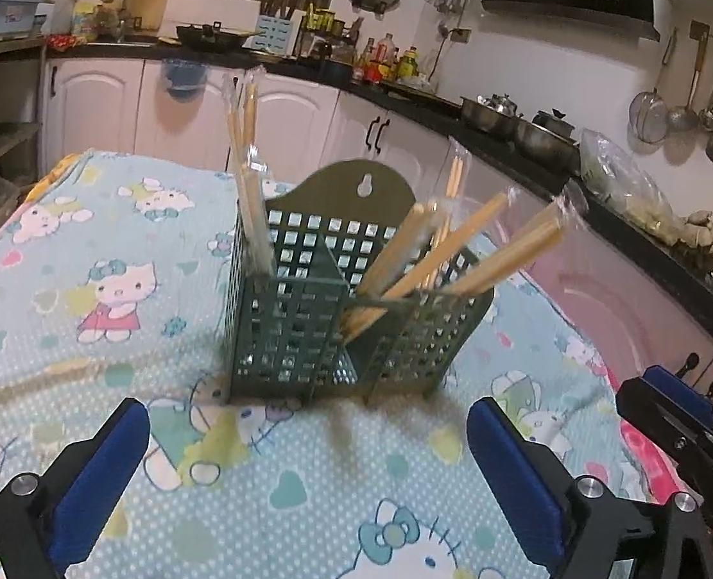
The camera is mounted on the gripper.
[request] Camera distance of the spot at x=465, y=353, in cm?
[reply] 39.8 cm.
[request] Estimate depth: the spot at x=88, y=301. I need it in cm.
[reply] 28.3 cm.
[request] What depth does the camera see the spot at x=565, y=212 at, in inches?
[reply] 9.0 in.
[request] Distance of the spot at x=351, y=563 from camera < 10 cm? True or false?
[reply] False.
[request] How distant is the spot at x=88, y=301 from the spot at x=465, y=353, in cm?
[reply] 36.5 cm.
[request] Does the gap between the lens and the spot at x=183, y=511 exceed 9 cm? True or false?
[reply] True.
